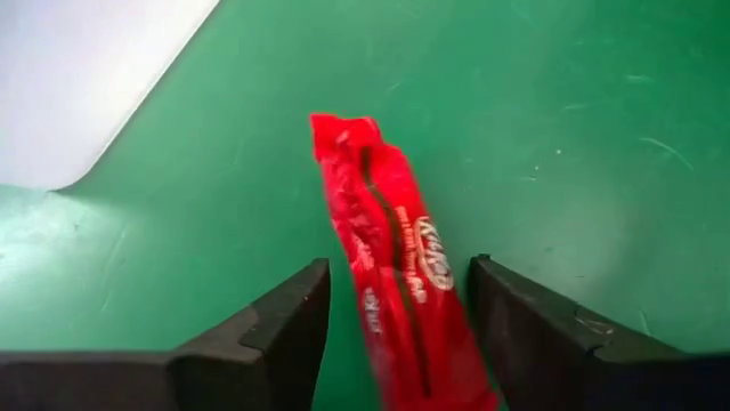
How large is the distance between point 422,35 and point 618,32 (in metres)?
0.066

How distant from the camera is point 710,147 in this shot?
0.360ft

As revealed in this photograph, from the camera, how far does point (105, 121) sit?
14.5 centimetres

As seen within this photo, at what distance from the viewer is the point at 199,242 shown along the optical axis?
130mm

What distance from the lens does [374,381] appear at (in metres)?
0.109

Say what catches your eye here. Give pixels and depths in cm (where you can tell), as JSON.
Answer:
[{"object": "red bar", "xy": [392, 284], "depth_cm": 9.3}, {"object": "clear box", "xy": [79, 69]}]

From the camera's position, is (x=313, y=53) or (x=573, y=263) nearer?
(x=573, y=263)

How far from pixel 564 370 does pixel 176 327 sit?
0.381ft

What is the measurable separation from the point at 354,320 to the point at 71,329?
0.103m

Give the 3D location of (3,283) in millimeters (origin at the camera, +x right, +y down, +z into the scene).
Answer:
(-138, 28, 139)

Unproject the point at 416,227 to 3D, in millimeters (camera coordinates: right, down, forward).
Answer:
(13, 5, 96)

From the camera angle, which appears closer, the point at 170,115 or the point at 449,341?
the point at 449,341

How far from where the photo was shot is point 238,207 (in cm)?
13.1

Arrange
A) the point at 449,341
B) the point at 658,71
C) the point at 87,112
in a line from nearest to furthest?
the point at 449,341, the point at 658,71, the point at 87,112

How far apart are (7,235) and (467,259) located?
0.575 ft

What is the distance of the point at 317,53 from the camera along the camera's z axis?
0.465 feet

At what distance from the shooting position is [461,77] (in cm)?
12.9

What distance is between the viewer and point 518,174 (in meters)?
0.117
